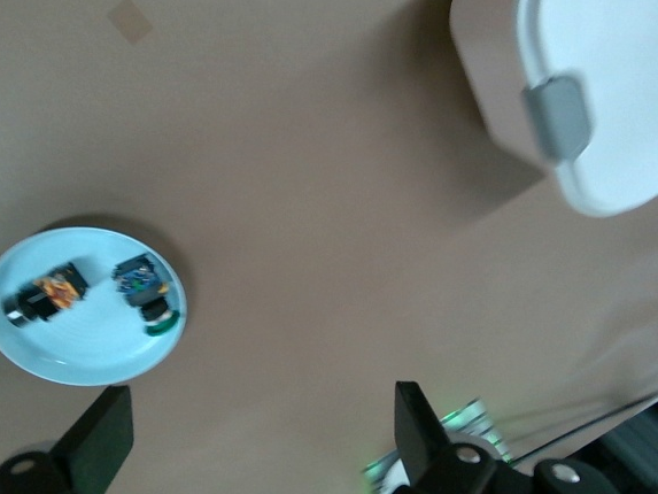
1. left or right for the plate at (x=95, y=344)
left
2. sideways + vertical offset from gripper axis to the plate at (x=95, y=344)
left by 8.0 in, down by 3.7 in
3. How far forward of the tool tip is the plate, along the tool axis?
12.0 in
